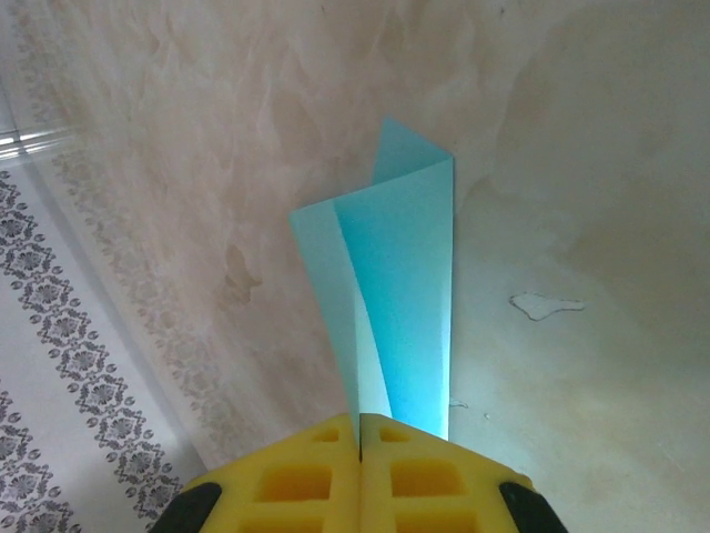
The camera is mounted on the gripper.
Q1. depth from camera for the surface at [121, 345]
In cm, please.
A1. Estimated at 69.3 cm.

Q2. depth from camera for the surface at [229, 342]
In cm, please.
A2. Estimated at 28.6 cm.

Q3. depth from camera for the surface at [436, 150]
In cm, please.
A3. Estimated at 10.0 cm.

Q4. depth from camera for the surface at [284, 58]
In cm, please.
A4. Estimated at 12.6 cm.

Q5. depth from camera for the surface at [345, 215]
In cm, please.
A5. Estimated at 13.2 cm.

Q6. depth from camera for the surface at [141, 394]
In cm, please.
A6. Estimated at 68.5 cm.

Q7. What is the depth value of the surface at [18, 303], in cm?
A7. It's about 64.8 cm away.

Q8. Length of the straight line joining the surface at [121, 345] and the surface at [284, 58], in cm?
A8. Straight line: 69.2 cm.

